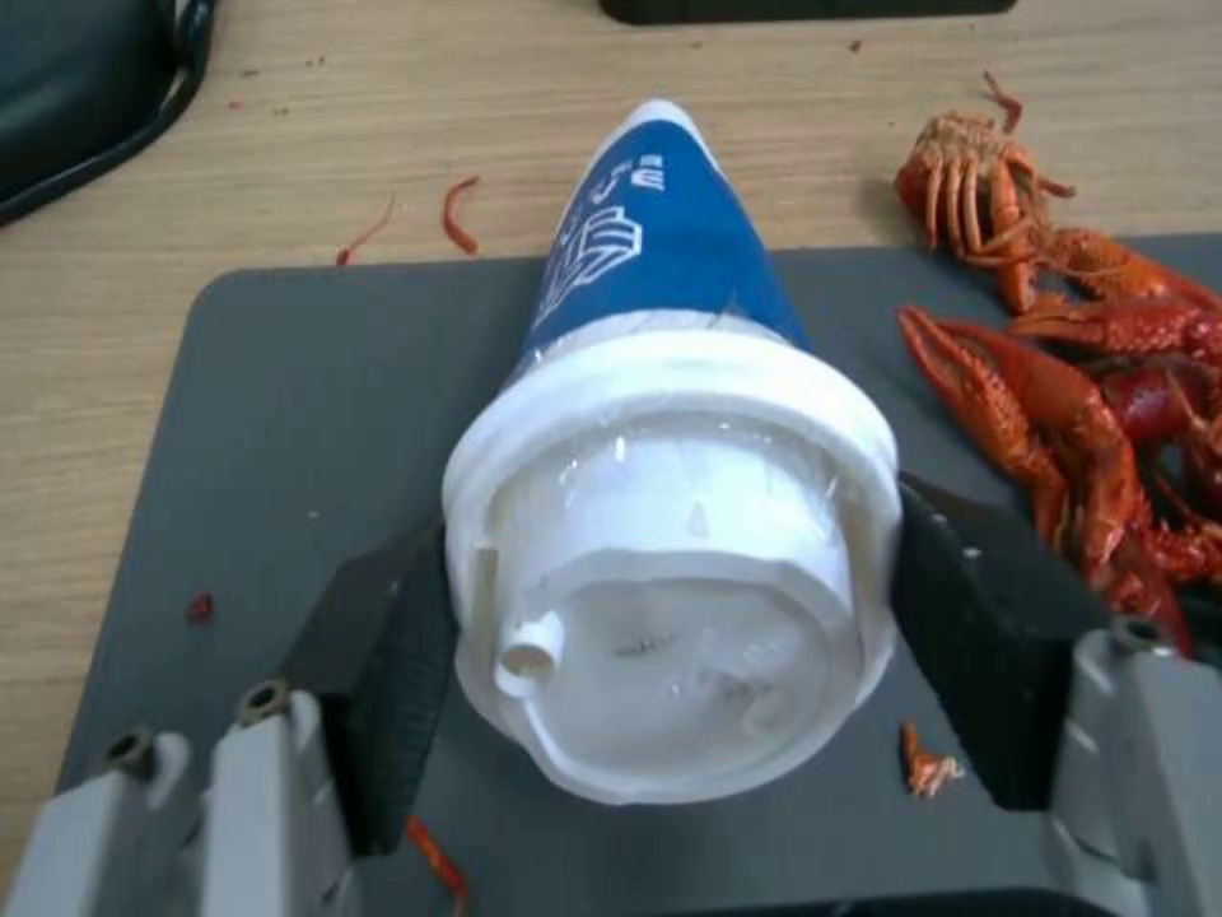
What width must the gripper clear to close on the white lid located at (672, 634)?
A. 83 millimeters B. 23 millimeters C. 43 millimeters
A.
